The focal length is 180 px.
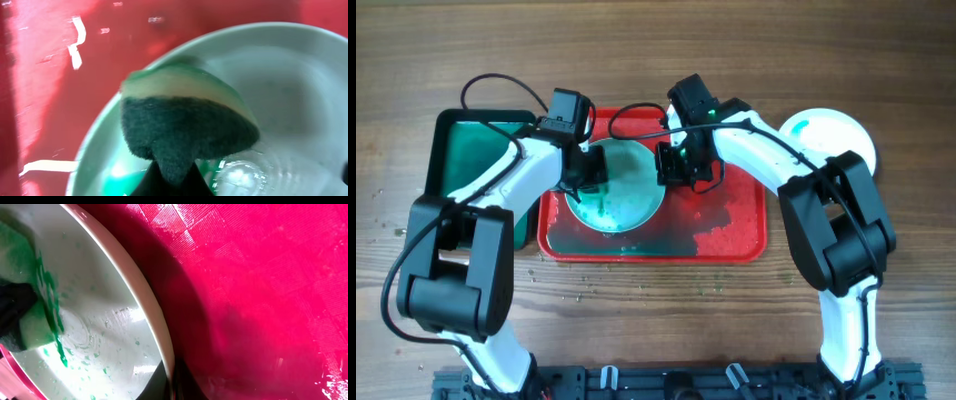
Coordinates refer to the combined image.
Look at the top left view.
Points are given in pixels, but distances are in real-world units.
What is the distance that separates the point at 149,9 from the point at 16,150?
94 mm

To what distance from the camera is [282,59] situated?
0.09m

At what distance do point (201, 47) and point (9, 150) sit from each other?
0.10m

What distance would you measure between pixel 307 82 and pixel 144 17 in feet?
0.31

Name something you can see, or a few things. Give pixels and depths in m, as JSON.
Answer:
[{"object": "sponge", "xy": [185, 125], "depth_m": 0.073}]

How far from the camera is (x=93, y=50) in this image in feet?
0.27

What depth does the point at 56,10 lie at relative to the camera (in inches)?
2.99

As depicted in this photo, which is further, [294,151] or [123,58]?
[294,151]

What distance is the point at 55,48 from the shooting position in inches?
3.12

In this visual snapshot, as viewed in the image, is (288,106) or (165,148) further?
(288,106)

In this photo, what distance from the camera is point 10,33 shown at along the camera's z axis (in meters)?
0.07

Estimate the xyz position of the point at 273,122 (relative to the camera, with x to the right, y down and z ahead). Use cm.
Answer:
(5.7, 1.4, 10.2)

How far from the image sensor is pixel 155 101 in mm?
71

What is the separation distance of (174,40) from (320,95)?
3.54 inches

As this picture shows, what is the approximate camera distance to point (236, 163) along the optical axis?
10.5cm

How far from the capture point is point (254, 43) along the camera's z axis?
87 millimetres

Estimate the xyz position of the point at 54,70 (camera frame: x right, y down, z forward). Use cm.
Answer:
(-5.6, -1.3, 8.1)

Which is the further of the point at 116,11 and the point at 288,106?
the point at 288,106
